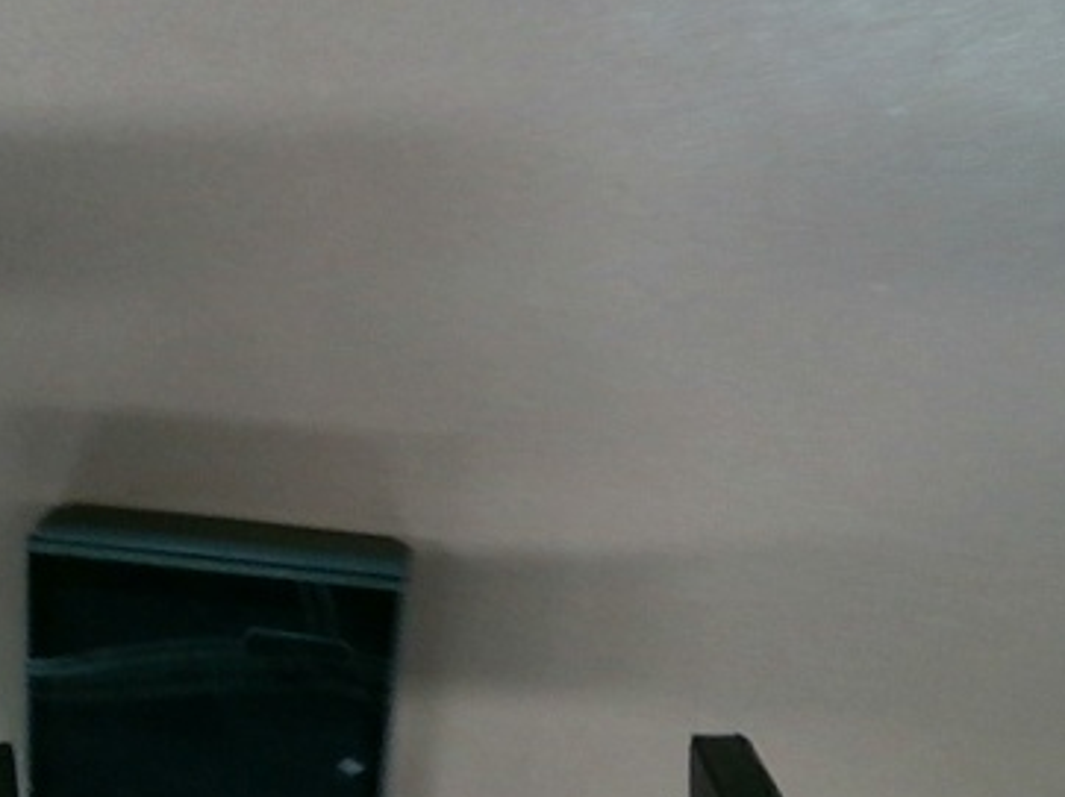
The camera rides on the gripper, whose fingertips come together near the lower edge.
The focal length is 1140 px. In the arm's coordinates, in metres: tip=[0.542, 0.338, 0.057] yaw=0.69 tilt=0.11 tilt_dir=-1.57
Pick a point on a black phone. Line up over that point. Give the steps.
Black phone: at (210, 657)
Where the gripper would land: (385, 630)
Gap right in the image ≈ -0.032 m
Gap up in the image ≈ -0.006 m
Image right, in the arm's axes = (cos(yaw), sin(yaw)) = (cos(0.69), sin(0.69)) = (0.771, 0.637)
Image up, in the arm's axes = (-sin(yaw), cos(yaw)) = (-0.637, 0.771)
Move = gap right × image right + gap up × image up = -0.032 × (0.771, 0.637) + (-0.006) × (-0.637, 0.771) = (-0.021, -0.025) m
Target = tip + move = (0.542, 0.338) + (-0.021, -0.025) = (0.521, 0.313) m
Length of the move = √((-0.021)² + (-0.025)²) = 0.033 m
Lined up already (within 0.02 m)? 0.033 ≥ 0.02, so no
